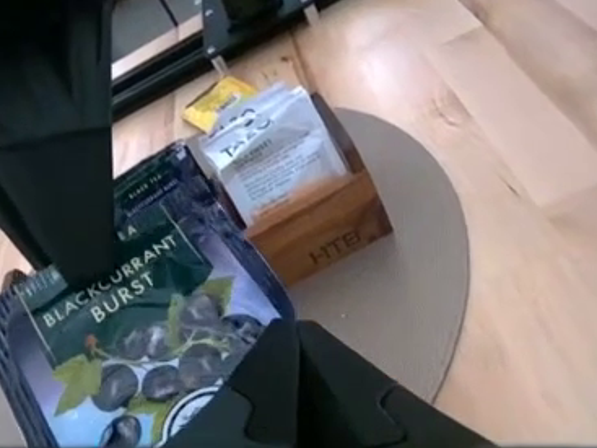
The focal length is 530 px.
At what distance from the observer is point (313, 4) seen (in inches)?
21.09

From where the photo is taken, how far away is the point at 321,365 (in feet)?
0.27

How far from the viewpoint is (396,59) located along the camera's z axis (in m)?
0.44

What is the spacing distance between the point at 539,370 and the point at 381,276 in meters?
0.09

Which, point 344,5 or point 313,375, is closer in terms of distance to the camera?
point 313,375

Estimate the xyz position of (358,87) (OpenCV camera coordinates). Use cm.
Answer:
(4.6, -10.8, 43.1)

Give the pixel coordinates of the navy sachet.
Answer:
(132, 341)

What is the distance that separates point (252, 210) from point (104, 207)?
18.2 cm

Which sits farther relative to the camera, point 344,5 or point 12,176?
point 344,5

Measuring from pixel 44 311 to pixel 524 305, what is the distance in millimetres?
213

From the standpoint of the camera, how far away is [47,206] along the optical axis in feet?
0.37

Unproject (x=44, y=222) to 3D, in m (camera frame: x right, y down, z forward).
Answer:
(-0.057, 0.000, 0.113)

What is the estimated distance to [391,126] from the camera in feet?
1.25

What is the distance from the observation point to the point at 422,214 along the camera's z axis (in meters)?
0.31

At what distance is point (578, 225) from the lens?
0.884 feet

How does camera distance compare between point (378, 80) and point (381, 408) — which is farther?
point (378, 80)

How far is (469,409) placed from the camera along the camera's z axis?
22.8 centimetres

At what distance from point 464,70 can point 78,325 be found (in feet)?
1.14
